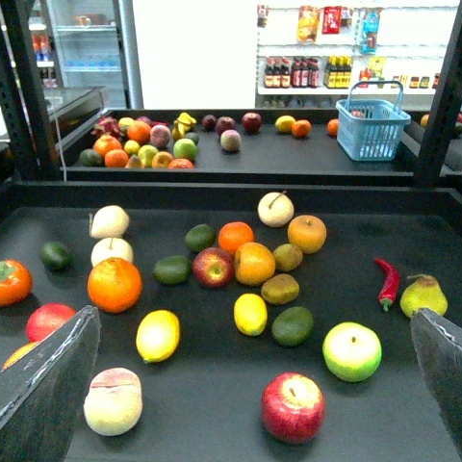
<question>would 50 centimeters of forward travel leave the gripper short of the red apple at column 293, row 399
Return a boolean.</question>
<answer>False</answer>
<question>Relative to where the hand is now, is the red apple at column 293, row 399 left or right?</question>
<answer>Right</answer>
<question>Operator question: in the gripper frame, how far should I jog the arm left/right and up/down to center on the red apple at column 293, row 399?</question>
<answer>Right 8.2 centimeters, then down 35.7 centimeters</answer>
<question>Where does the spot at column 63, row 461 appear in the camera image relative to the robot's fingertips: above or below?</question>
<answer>Below</answer>
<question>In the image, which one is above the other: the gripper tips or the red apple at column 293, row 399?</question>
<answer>The gripper tips</answer>
